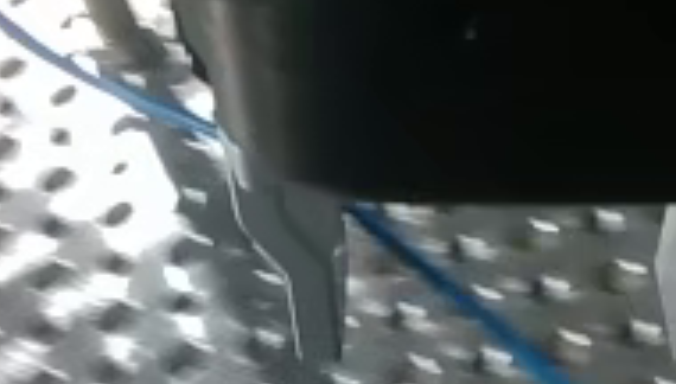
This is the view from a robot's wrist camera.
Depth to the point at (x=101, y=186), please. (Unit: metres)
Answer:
~0.250 m.
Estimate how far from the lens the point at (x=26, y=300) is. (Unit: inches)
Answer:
~9.1 in.
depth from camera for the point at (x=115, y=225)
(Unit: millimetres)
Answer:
~241 mm.
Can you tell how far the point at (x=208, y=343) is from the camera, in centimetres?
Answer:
~21.5 cm.
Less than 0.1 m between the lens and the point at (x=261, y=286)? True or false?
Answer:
False.
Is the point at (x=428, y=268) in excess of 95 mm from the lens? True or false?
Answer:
True.
